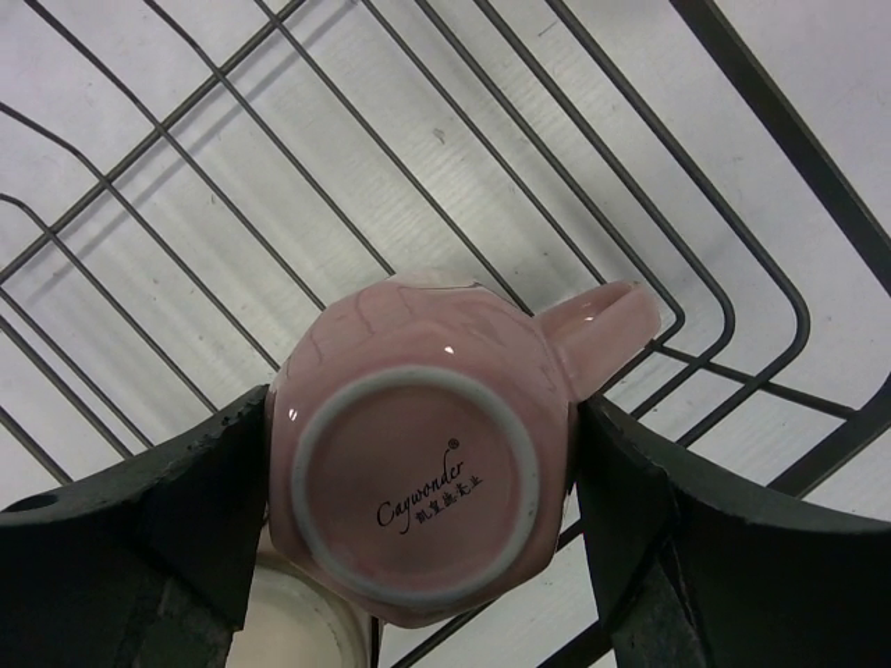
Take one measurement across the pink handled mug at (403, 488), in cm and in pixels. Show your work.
Physical size ≈ 7.4 cm
Edges: (350, 601), (495, 294)
Size in the image = √((495 - 350)² + (601 - 294)²) = 340 px
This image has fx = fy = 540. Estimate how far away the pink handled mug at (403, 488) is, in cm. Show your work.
Depth = focal length × physical size / size in the image = 540 × 7.4 / 340 = 11.8 cm
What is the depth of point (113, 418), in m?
0.240
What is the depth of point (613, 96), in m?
0.228
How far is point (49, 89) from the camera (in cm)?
22.7
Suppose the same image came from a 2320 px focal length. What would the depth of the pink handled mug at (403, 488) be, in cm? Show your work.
Depth = focal length × physical size / size in the image = 2320 × 7.4 / 340 = 50.5 cm
